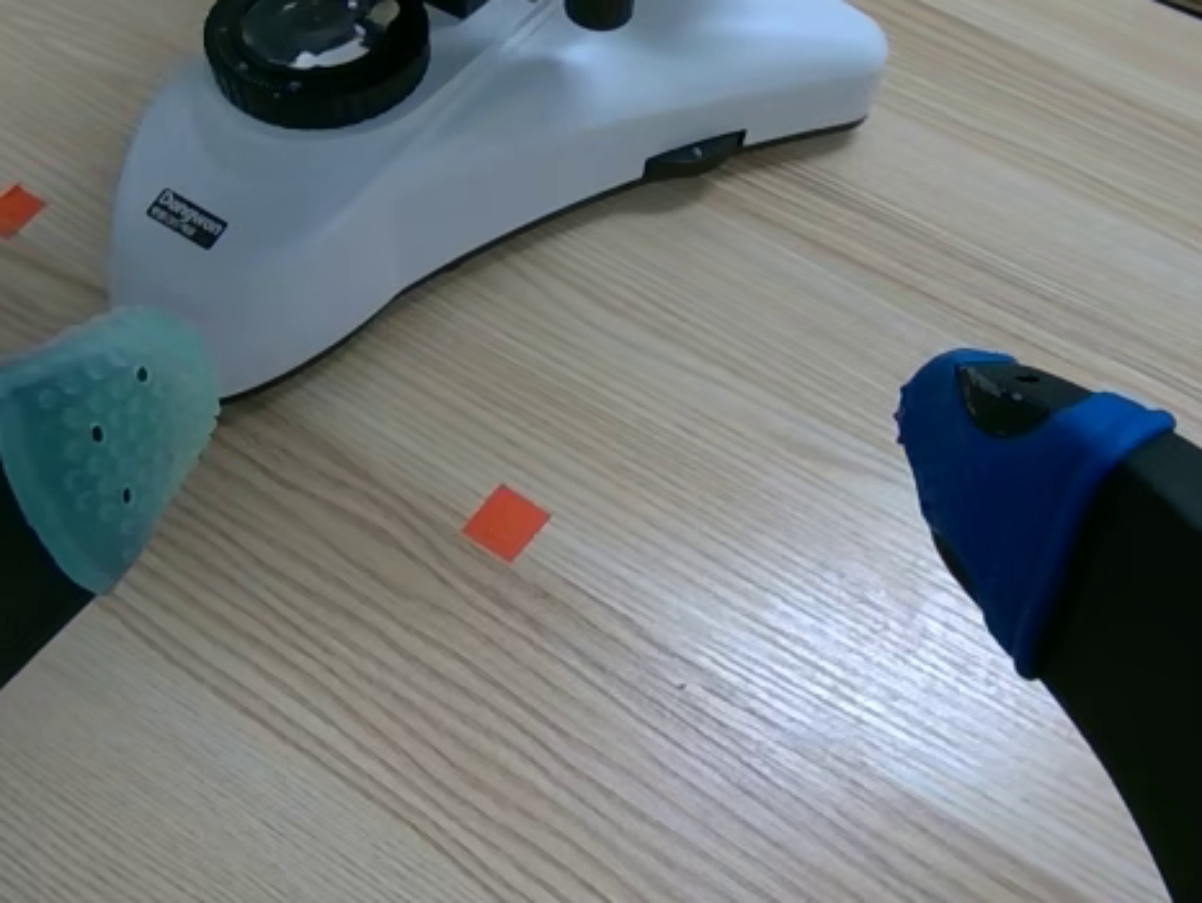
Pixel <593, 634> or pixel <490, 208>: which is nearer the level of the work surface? pixel <593, 634>
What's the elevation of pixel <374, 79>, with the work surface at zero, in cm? 8.7
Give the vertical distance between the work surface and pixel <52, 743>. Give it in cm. 0.0
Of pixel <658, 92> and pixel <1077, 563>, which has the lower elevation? pixel <658, 92>
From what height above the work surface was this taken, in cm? 28.7
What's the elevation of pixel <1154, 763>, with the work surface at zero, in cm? 20.1
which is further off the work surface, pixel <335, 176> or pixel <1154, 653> pixel <1154, 653>
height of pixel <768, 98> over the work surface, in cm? 3.4
